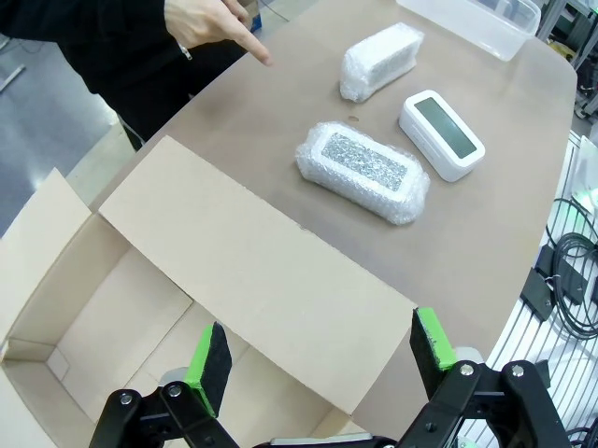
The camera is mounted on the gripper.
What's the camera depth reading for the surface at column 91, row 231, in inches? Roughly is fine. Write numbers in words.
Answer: Fourteen inches.
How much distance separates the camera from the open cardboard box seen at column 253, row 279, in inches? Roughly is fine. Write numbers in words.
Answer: Eleven inches.
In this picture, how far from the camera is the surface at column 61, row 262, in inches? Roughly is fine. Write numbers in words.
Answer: Thirteen inches.
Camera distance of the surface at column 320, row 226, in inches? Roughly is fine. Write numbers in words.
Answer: Sixteen inches.
